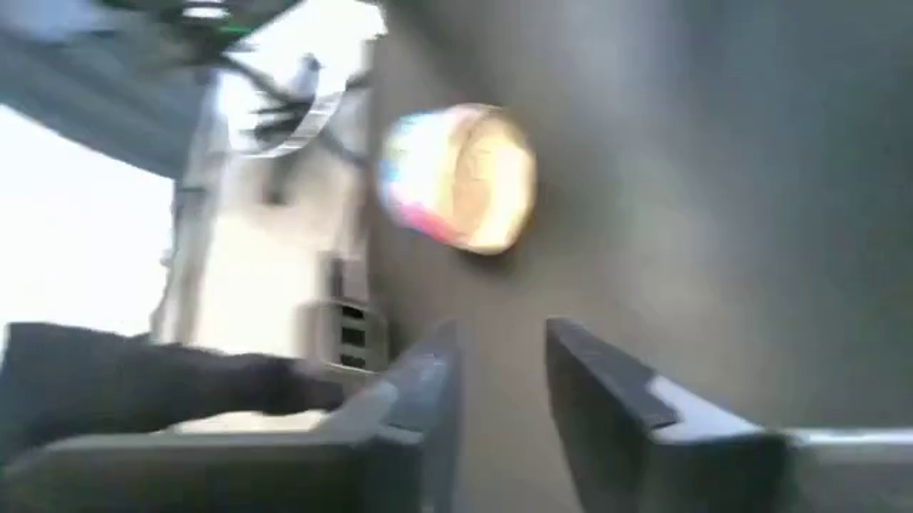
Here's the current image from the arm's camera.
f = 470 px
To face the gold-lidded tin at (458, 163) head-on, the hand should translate 0.015 m to the left and 0.013 m up.
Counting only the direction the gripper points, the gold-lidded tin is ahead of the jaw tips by 0.170 m.
